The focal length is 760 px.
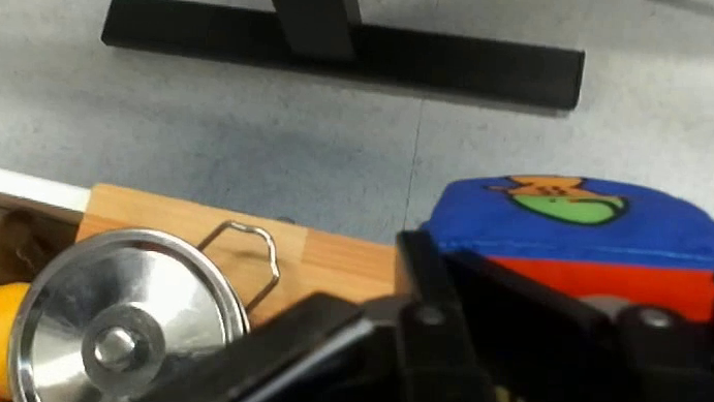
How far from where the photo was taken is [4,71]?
106.3 cm

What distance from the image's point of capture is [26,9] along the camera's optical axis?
108.4cm

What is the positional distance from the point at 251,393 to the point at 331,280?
0.784ft

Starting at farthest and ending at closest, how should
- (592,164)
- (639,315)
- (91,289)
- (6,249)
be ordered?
1. (592,164)
2. (6,249)
3. (91,289)
4. (639,315)

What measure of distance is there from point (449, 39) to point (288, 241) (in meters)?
0.669

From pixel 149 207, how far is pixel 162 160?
659mm

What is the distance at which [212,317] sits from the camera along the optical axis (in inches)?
12.25

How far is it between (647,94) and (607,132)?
0.068 meters

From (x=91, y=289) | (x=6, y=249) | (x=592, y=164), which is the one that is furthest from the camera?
(x=592, y=164)

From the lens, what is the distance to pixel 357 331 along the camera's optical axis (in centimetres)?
11.7

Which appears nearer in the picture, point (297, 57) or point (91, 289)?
point (91, 289)

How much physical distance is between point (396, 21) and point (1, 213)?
67.4cm

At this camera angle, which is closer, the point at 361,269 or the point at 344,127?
the point at 361,269

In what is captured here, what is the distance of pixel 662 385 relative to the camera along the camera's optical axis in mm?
98

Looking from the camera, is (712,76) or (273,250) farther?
(712,76)

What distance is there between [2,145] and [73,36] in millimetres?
182

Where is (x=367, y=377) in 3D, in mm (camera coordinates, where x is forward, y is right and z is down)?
(117, 2, 27)

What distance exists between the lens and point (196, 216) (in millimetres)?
353

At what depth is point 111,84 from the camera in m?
1.034

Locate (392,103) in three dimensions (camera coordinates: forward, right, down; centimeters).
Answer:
(96.9, 4.4, -12.4)

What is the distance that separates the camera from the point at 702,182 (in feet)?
2.910

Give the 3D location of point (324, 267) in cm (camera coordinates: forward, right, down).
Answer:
(34.1, -1.5, 3.0)

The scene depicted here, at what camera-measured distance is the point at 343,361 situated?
0.372 feet
